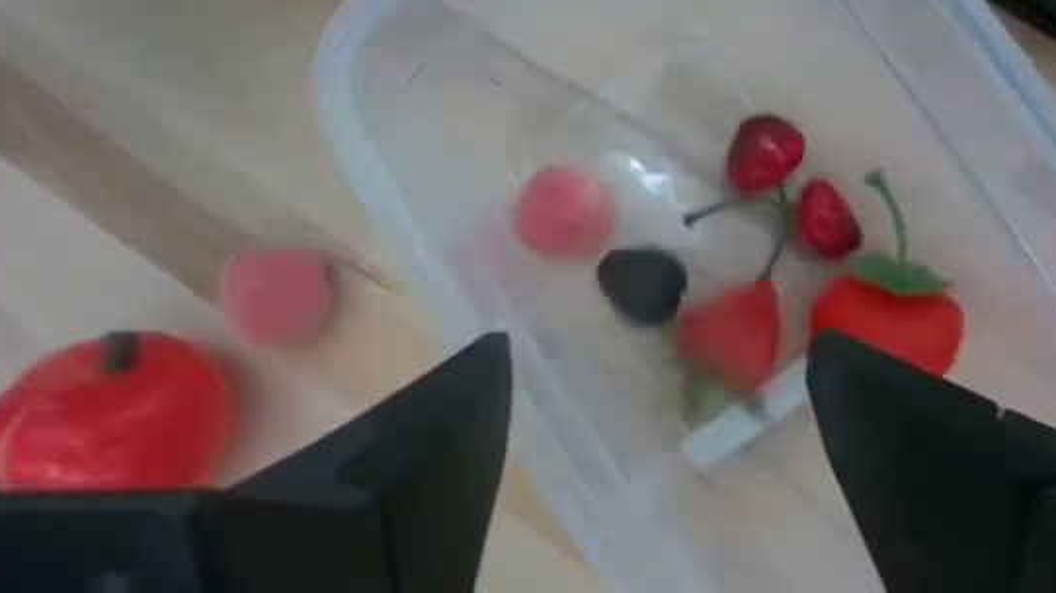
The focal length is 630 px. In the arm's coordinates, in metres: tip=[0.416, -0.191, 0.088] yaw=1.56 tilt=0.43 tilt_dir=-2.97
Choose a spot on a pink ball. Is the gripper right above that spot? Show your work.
Pink ball: pixel (563, 207)
Spot straight below the gripper: (658, 322)
Gap right in the picture ≈ -0.030 m
Gap up in the picture ≈ 0.037 m
Picture right, in the arm's axes = (cos(yaw), sin(yaw)) = (cos(1.56), sin(1.56)) = (0.011, 1.000)
Picture up, in the arm's axes = (-sin(yaw), cos(yaw)) = (-1.000, 0.011)
Move = gap right × picture right + gap up × picture up = -0.030 × (0.011, 1.000) + 0.037 × (-1.000, 0.011) = (-0.037, -0.030) m
Goal = tip + move = (0.416, -0.191) + (-0.037, -0.030) = (0.379, -0.221) m
Distance to move = √((-0.037)² + (-0.030)²) = 0.048 m
Lined up (within 0.02 m)? 0.048 ≥ 0.02, so no
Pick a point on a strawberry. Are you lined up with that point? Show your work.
Strawberry: pixel (734, 338)
Spot straight below the gripper: (658, 322)
Gap right in the picture ≈ 0.024 m
Gap up in the picture ≈ -0.006 m
Picture right, in the arm's axes = (cos(yaw), sin(yaw)) = (cos(1.56), sin(1.56)) = (0.011, 1.000)
Picture up, in the arm's axes = (-sin(yaw), cos(yaw)) = (-1.000, 0.011)
Move = gap right × picture right + gap up × picture up = 0.024 × (0.011, 1.000) + (-0.006) × (-1.000, 0.011) = (0.006, 0.024) m
Goal = tip + move = (0.416, -0.191) + (0.006, 0.024) = (0.422, -0.167) m
Distance to move = √(0.006² + 0.024²) = 0.025 m
Lined up (within 0.02 m)? 0.025 ≥ 0.02, so no
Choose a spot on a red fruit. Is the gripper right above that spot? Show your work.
Red fruit: pixel (110, 406)
Spot straight below the gripper: (658, 322)
Gap right in the picture ≈ -0.148 m
Gap up in the picture ≈ -0.022 m
Picture right, in the arm's axes = (cos(yaw), sin(yaw)) = (cos(1.56), sin(1.56)) = (0.011, 1.000)
Picture up, in the arm's axes = (-sin(yaw), cos(yaw)) = (-1.000, 0.011)
Move = gap right × picture right + gap up × picture up = -0.148 × (0.011, 1.000) + (-0.022) × (-1.000, 0.011) = (0.020, -0.148) m
Goal = tip + move = (0.416, -0.191) + (0.020, -0.148) = (0.436, -0.339) m
Distance to move = √(0.020² + (-0.148)²) = 0.149 m
Lined up (within 0.02 m)? 0.149 ≥ 0.02, so no
